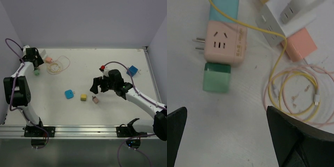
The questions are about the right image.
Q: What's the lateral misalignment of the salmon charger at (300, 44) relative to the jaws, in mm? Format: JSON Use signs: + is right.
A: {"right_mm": 116}
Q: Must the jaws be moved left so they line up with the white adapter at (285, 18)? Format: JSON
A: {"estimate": false}
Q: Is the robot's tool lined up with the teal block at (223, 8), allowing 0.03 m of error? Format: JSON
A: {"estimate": false}
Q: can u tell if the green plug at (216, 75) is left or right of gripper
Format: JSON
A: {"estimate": "left"}
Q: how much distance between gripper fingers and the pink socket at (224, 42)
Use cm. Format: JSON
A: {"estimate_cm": 9.4}
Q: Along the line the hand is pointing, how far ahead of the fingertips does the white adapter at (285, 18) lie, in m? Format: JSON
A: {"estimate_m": 0.102}
